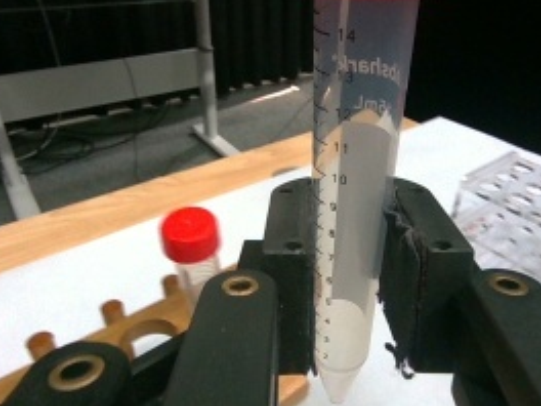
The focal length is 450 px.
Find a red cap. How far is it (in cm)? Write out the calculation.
Position in the image: (189, 226)
Edge pixels: (163, 240), (215, 229)
Apparent span = √((215 − 163)² + (240 − 229)²) = 53 px
Real span ≈ 1.8 cm
Distance = focal length × real span ÷ apparent span = 450 × 1.8 ÷ 53 = 15.3 cm
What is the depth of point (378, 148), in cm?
7.3
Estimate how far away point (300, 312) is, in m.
0.078
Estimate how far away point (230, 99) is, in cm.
233.9
